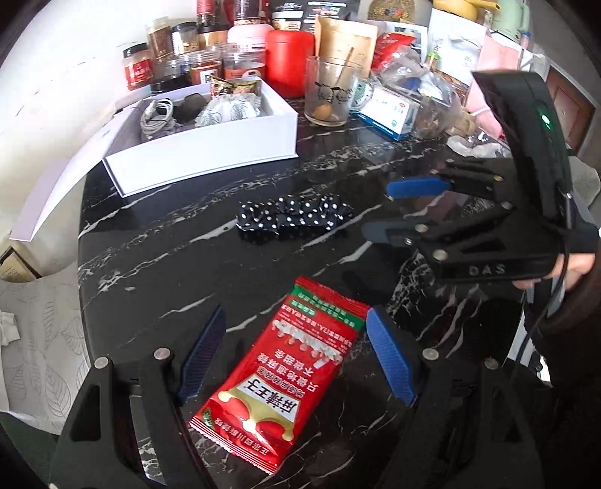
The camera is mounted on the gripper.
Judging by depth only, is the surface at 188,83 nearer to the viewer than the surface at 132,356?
No

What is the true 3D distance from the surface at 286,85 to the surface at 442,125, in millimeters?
323

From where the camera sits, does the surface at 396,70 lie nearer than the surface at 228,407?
No

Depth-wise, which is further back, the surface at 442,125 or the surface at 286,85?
surface at 286,85

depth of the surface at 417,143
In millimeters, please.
352

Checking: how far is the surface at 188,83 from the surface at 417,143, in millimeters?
455

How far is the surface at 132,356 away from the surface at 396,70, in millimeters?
572

